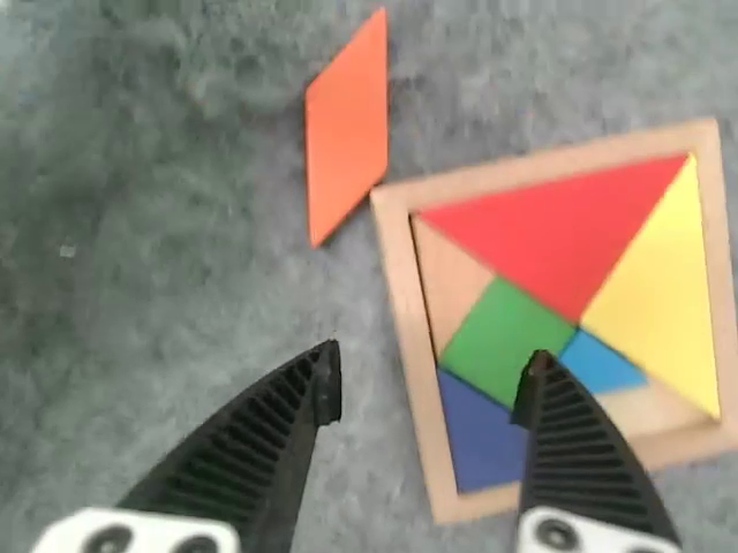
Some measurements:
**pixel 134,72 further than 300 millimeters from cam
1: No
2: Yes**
1: No

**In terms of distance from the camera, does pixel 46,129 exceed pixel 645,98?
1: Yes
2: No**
2: No

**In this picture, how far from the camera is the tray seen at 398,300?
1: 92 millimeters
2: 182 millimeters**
2: 182 millimeters

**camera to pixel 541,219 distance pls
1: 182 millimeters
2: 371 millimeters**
1: 182 millimeters

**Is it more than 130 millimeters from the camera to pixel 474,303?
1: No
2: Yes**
2: Yes

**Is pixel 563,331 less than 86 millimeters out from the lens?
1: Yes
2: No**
2: No

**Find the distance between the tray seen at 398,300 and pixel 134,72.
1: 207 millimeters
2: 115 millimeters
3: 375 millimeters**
2: 115 millimeters

